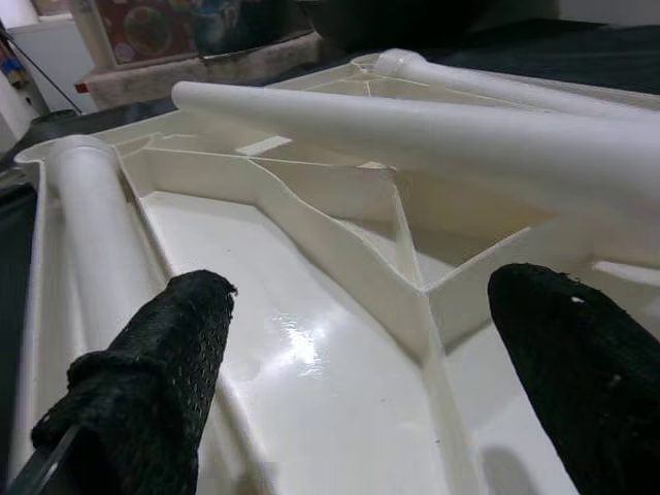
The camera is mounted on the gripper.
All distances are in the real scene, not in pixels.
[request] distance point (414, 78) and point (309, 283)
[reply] It's about 240 mm.
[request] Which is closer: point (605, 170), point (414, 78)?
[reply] The nearer one is point (605, 170).
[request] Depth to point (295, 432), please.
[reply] That's 144 mm.
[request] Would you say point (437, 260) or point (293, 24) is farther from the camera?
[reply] Point (293, 24) is further.
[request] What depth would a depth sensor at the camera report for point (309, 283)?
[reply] The camera is 214 mm from point (309, 283).
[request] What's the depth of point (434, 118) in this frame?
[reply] Its depth is about 181 mm.
